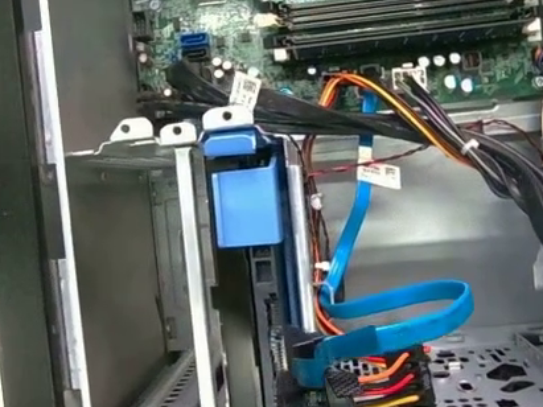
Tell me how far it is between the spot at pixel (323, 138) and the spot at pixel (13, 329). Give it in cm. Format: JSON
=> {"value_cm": 21.0}
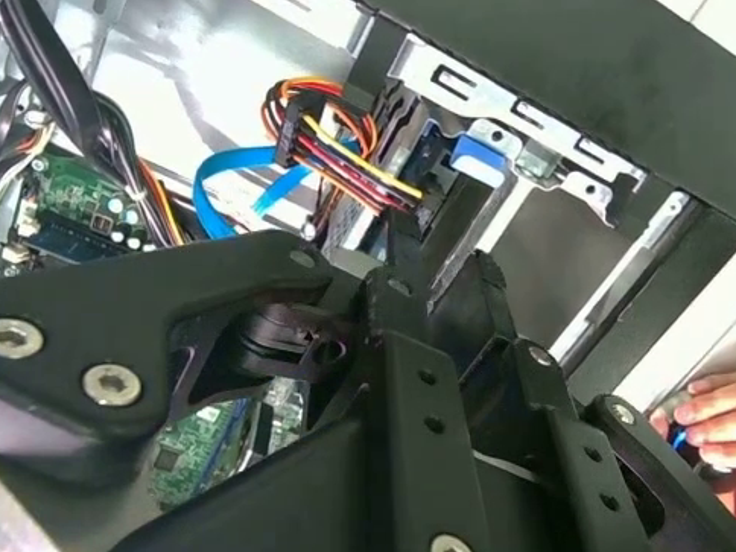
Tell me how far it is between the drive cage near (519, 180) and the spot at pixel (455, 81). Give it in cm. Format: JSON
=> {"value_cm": 4.3}
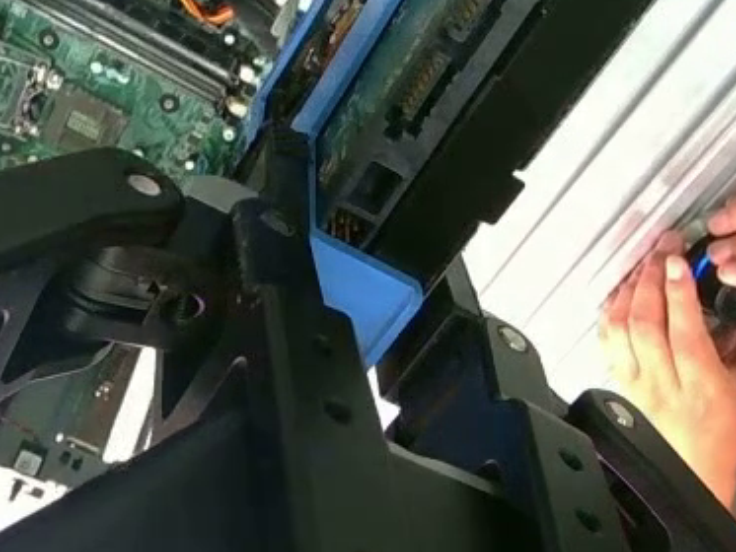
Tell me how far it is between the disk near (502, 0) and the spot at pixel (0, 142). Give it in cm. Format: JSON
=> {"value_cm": 41.9}
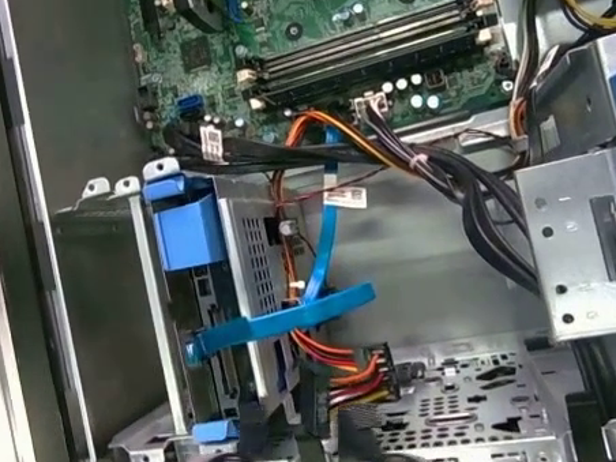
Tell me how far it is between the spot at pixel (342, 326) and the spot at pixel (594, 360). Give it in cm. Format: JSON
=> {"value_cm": 19.1}
